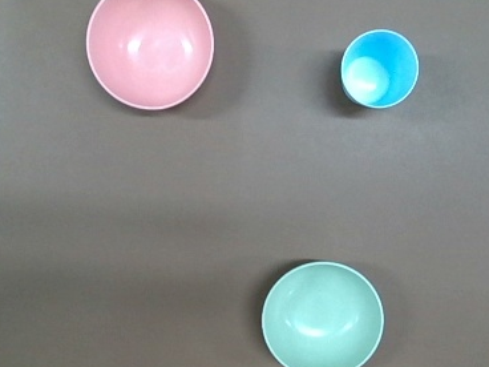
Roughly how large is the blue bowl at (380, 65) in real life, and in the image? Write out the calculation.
Real size: about 8.3 cm
Edge pixels: (380, 29), (380, 108)
Size in pixels = 108 - 29 = 79 px
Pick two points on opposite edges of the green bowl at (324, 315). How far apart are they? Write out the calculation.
Real size: about 13.9 cm
Edge pixels: (262, 320), (383, 320)
Size in pixels = 383 - 262 = 121 px
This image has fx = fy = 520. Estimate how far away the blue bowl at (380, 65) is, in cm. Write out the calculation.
Distance = focal length * real size / size in pixels = 520 * 8.3 / 79 = 54.6 cm
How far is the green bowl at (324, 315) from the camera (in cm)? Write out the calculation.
Distance = focal length * real size / size in pixels = 520 * 13.9 / 121 = 59.7 cm
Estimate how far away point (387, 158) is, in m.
0.599
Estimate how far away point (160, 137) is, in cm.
60.1
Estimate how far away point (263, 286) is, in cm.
62.2
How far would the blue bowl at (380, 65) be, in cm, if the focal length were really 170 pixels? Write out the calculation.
Distance = focal length * real size / size in pixels = 170 * 8.3 / 79 = 17.9 cm
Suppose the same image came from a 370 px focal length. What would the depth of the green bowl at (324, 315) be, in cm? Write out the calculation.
Distance = focal length * real size / size in pixels = 370 * 13.9 / 121 = 42.5 cm
